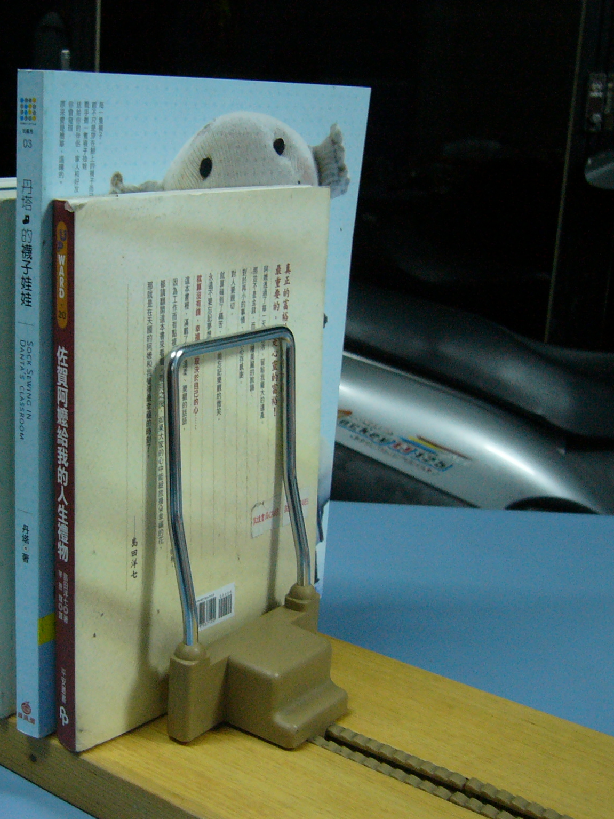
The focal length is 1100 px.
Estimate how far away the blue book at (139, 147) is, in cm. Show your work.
Opposite edges: (52, 70), (44, 737)
True size: about 28.5 cm
Size in pixels = sqrt((52 - 44)^2 + (737 - 70)^2) = 667 px
Depth = focal length * true size / size in pixels = 1100 * 28.5 / 667 = 47.0 cm
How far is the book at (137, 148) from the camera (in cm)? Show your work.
Opposite edges: (46, 70), (46, 734)
True size: about 28.3 cm
Size in pixels = 734 - 70 = 664 px
Depth = focal length * true size / size in pixels = 1100 * 28.3 / 664 = 46.9 cm
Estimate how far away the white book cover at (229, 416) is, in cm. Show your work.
Opposite edges: (161, 193), (161, 713)
True size: about 21.5 cm
Size in pixels = 713 - 193 = 520 px
Depth = focal length * true size / size in pixels = 1100 * 21.5 / 520 = 45.5 cm
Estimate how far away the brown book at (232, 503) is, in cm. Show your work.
Opposite edges: (162, 192), (162, 715)
True size: about 21.6 cm
Size in pixels = 715 - 192 = 523 px
Depth = focal length * true size / size in pixels = 1100 * 21.6 / 523 = 45.4 cm
